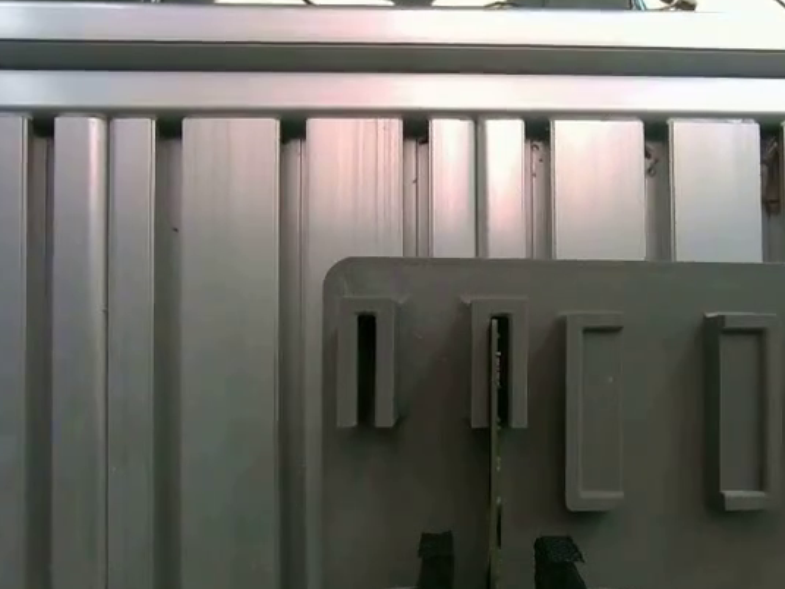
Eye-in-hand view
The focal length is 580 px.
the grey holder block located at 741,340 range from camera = 17 centimetres
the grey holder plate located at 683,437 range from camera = 18 centimetres
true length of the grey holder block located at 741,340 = 6 centimetres
